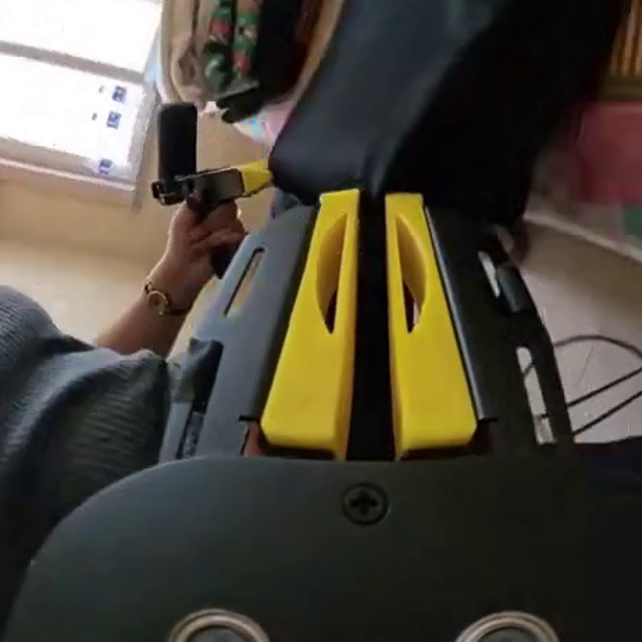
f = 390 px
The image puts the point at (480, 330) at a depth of 77 millimetres.
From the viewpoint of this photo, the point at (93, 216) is 1616 millimetres away.
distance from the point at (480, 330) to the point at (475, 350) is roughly 6 millimetres
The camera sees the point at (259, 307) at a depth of 85 millimetres.
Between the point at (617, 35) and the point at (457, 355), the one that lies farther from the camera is the point at (617, 35).
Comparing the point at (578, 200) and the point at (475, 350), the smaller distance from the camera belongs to the point at (475, 350).
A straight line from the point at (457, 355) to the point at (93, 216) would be 1934 millimetres long.
